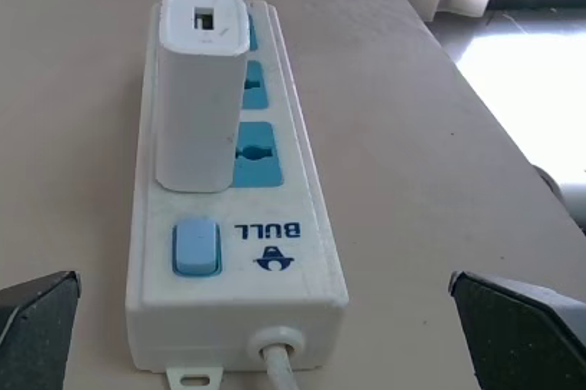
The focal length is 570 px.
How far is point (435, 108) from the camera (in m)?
0.265
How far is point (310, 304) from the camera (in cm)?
14.7
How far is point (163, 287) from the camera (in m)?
0.147
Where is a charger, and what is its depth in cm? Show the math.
Pixel: (200, 88)
Endpoints: (156, 86), (243, 91)
Size in the image = √((243 − 156)² + (91 − 86)²) = 87 px
True size ≈ 2.2 cm
Depth = focal length × true size ÷ size in the image = 570 × 2.2 ÷ 87 = 14.4 cm
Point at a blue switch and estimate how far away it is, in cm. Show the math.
Pixel: (194, 248)
Endpoints: (173, 247), (220, 247)
Size in the image = 220 − 173 = 47 px
True size ≈ 1.3 cm
Depth = focal length × true size ÷ size in the image = 570 × 1.3 ÷ 47 = 15.8 cm
